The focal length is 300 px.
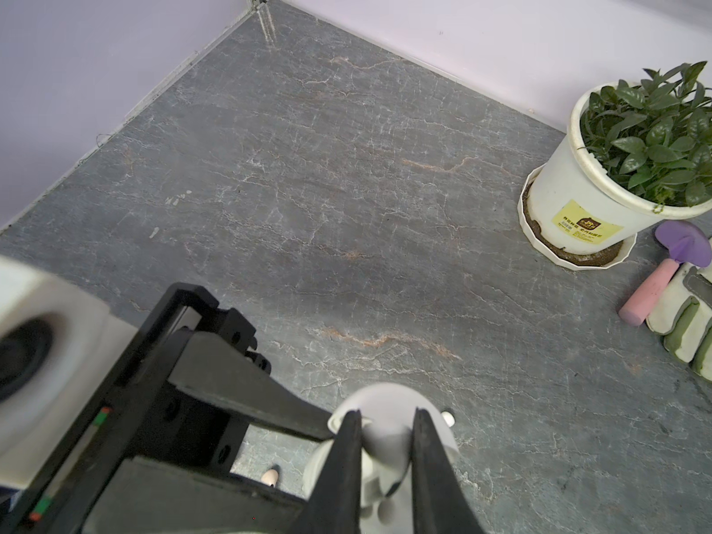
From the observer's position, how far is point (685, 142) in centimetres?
24.0

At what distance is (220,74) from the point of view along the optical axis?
0.539m

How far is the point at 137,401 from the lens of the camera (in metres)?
0.114

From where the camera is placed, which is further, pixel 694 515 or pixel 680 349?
pixel 680 349

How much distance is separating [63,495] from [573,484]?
421 mm

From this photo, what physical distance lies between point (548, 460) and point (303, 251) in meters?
0.376

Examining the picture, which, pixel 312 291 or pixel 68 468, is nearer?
pixel 68 468

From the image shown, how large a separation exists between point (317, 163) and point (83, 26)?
1.171 ft

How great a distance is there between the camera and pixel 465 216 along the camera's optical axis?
0.428m

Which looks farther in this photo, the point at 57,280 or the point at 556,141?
the point at 556,141

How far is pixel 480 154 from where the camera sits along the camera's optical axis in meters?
0.466

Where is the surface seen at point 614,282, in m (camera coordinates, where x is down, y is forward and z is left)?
(0.020, 0.386, -0.359)

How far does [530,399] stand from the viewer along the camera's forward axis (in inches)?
13.50

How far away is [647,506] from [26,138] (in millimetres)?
871

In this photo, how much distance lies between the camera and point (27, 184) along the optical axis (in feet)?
1.513

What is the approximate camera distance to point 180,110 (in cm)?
51.3

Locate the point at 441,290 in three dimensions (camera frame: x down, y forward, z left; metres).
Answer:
(0.029, 0.392, -0.116)
